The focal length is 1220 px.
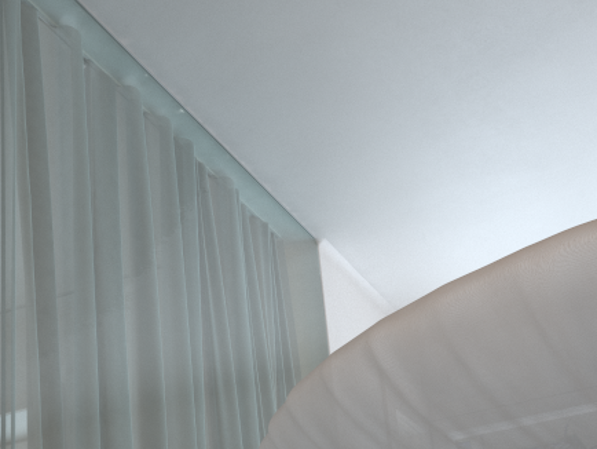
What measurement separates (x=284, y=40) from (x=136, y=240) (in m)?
0.57

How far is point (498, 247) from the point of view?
379 cm

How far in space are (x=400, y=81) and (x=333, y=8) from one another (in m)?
0.34

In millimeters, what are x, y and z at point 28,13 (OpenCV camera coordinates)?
(-506, -390, 2342)

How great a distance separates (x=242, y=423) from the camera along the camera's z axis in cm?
276

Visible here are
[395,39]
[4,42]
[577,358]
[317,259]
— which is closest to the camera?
[577,358]

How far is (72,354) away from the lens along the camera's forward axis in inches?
84.1

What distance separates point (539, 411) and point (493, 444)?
0.26 ft

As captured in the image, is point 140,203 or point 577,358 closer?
point 577,358

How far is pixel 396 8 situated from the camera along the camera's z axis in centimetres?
269

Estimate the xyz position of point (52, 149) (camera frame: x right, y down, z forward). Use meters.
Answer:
(-0.45, -0.14, 2.28)

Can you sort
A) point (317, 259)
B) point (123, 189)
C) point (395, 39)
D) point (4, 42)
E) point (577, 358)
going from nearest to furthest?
point (577, 358), point (4, 42), point (123, 189), point (395, 39), point (317, 259)

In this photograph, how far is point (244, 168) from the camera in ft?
10.5

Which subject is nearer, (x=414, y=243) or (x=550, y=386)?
(x=550, y=386)

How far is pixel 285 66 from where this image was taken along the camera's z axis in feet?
9.30

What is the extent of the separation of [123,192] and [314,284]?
43.0 inches

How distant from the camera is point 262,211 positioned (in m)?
3.25

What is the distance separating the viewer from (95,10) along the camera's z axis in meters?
2.59

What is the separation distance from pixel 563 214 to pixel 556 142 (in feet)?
1.40

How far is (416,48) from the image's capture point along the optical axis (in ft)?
9.27

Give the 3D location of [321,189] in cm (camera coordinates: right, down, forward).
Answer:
(6, -9, 335)

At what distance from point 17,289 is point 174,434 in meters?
0.55

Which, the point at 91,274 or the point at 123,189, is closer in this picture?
the point at 91,274
